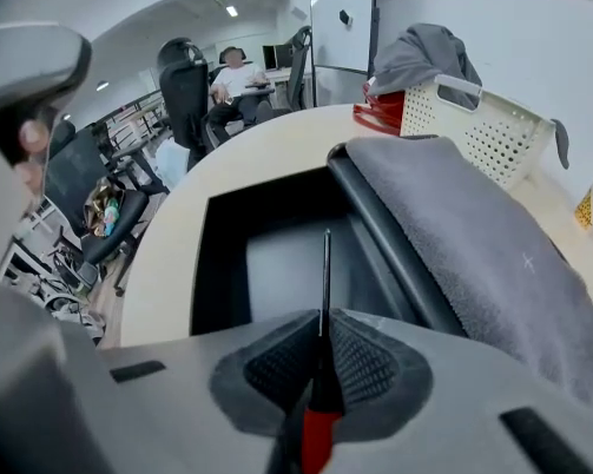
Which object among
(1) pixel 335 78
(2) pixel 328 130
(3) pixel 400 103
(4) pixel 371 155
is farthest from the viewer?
(1) pixel 335 78

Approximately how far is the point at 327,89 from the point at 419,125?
221.8 cm

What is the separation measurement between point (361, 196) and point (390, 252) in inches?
1.79

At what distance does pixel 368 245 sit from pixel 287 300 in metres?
0.088

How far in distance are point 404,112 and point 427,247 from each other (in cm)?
31.6

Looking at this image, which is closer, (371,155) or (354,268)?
(371,155)

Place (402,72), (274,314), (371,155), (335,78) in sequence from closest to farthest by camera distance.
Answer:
(371,155)
(274,314)
(402,72)
(335,78)

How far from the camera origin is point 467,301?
0.053 metres

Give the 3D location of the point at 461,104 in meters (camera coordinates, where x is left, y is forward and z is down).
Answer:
(-0.215, 0.136, -0.177)

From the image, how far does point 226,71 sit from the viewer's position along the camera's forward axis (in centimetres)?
145.1

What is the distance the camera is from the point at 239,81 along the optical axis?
147.6 centimetres

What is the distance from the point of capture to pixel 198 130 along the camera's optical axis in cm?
82.7

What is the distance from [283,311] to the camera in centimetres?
14.2

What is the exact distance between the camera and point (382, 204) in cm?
10.2

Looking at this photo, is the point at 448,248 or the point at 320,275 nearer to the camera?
the point at 448,248

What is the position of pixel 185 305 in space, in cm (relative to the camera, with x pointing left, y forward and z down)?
(11.0, 16.1, 6.8)

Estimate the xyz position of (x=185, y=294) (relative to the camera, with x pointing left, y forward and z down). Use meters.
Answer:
(0.114, 0.168, 0.059)

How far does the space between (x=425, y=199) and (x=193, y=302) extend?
0.495ft

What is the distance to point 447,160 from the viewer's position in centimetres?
10.9

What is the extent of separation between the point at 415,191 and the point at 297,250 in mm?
116

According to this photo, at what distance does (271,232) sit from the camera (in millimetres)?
191

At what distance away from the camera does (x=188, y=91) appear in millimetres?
685
